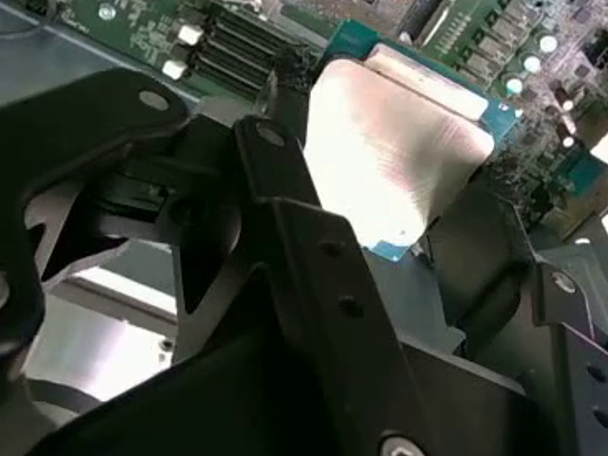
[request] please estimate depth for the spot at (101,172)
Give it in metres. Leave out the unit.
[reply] 0.094
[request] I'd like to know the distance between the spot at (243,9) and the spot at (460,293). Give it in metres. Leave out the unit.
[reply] 0.218
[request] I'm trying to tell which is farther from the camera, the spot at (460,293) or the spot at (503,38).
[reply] spot at (503,38)
